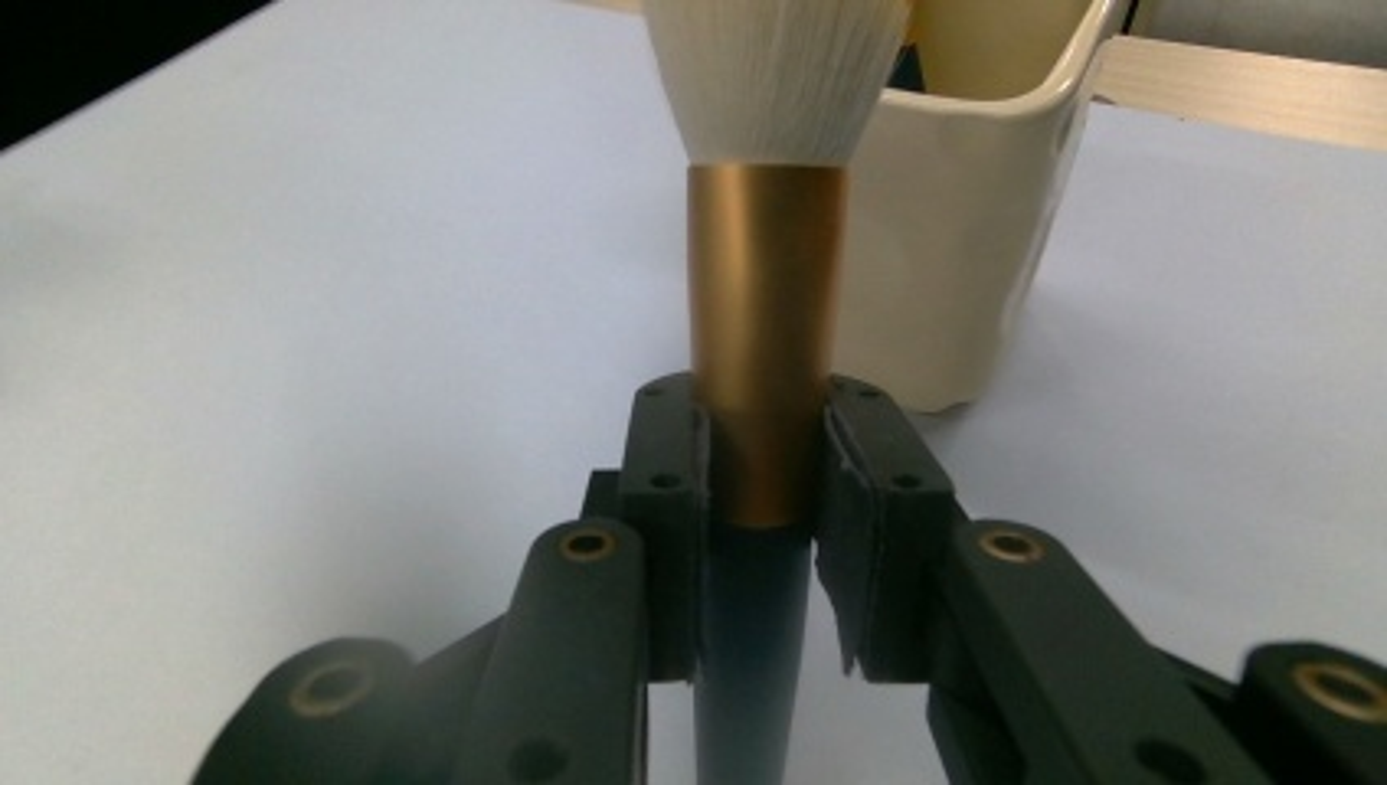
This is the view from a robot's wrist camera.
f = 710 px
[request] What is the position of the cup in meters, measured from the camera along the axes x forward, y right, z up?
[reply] (0.146, 0.057, 0.049)
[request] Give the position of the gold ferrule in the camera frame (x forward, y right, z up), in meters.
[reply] (0.079, 0.008, 0.021)
